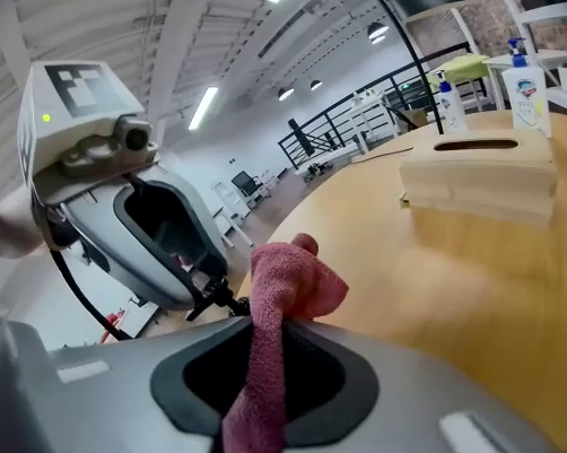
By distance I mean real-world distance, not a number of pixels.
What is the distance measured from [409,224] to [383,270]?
0.313 feet

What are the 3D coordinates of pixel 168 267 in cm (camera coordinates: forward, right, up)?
(8.0, -6.3, -2.2)

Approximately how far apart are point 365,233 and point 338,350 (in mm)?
269

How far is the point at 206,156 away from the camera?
3768 mm

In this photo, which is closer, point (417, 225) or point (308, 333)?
point (308, 333)

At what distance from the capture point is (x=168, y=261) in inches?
3.20

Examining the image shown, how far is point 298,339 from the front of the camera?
0.076m

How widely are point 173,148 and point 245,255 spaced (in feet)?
10.444

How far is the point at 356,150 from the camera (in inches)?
110.19

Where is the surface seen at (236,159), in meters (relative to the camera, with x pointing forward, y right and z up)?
(4.182, -1.203, 1.749)

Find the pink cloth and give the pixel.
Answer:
[290, 279]

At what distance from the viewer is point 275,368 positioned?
2.94 inches

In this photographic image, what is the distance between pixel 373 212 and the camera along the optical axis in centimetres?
32.3

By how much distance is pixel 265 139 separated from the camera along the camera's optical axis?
4603mm

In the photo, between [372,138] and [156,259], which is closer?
[156,259]

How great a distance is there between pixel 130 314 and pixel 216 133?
4693mm

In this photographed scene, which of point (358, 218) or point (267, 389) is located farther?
point (358, 218)

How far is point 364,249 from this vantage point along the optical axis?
0.270 metres
